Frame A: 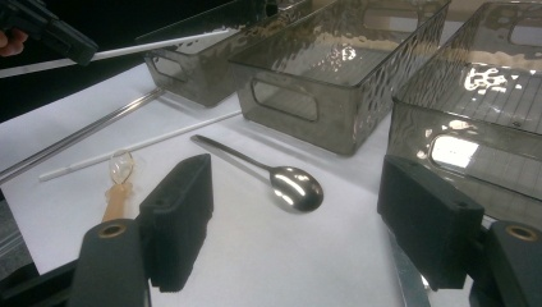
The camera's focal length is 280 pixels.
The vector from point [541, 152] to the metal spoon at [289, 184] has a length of 0.164 metres.
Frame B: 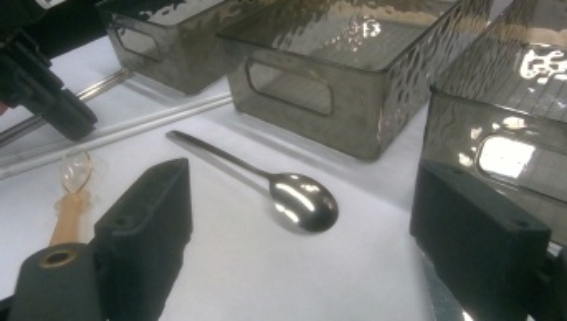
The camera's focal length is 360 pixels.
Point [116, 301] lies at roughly 0.065 metres from the camera.
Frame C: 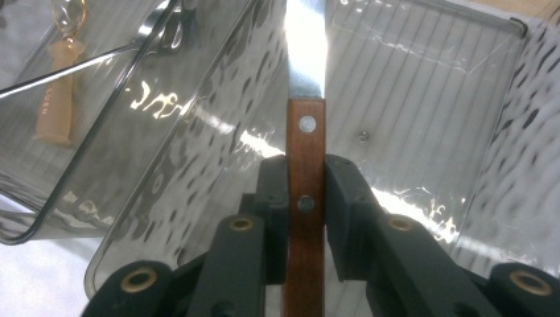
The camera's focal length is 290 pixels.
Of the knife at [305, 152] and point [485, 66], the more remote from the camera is point [485, 66].
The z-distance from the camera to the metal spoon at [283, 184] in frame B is 0.249 metres.
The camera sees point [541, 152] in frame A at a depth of 0.156 metres.
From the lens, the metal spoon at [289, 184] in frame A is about 0.242 metres away.
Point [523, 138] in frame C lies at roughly 0.151 metres from the camera.
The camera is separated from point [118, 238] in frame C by 0.114 metres.
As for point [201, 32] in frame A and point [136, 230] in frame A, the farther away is point [201, 32] in frame A.
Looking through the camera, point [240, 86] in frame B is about 0.319 metres away.
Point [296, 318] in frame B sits 0.191 metres from the camera.
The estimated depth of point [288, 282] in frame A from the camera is 0.188 metres.
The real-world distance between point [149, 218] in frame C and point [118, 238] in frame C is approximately 0.017 metres.
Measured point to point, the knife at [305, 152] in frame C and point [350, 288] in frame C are 0.122 metres apart.
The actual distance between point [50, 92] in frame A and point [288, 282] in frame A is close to 0.582 metres.
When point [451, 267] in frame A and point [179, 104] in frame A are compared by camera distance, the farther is point [179, 104] in frame A.
